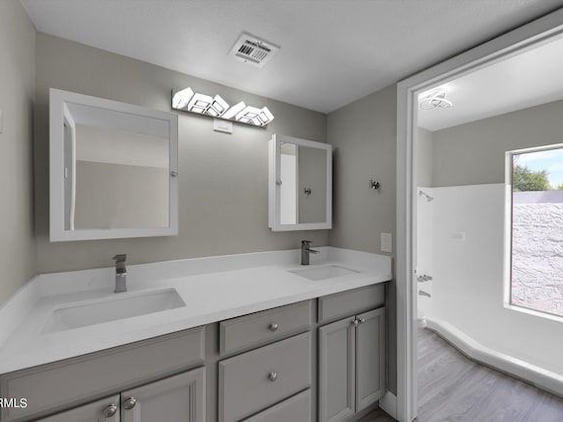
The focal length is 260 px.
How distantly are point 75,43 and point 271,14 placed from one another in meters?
1.01

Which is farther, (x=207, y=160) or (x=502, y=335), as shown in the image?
(x=502, y=335)

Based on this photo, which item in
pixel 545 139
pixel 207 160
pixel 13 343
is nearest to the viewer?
pixel 13 343

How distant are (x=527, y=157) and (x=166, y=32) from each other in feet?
10.5

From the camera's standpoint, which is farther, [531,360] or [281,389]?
[531,360]

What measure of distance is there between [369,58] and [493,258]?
7.81 feet

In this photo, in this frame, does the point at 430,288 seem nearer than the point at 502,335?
No

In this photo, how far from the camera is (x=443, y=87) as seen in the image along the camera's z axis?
2073 mm

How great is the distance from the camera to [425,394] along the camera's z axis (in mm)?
1890

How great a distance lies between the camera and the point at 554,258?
2397 mm

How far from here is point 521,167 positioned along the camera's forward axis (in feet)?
8.46

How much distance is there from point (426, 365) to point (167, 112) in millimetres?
2812

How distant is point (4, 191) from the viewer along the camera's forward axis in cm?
88

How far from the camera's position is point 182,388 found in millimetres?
993

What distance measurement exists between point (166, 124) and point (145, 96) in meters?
0.21

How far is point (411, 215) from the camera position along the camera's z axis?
1.66 metres

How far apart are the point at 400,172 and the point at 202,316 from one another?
56.8 inches

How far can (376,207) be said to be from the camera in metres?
1.85

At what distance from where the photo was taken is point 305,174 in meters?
2.02

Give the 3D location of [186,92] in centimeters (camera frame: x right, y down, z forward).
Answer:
(-55, -69, 147)

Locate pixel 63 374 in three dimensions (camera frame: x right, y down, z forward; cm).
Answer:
(-69, 52, 79)

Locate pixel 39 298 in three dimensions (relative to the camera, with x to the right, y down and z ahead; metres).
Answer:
(-1.13, 0.41, 1.16)

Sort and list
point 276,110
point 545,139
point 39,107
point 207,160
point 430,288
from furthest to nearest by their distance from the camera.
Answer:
point 430,288 > point 545,139 > point 276,110 > point 207,160 > point 39,107
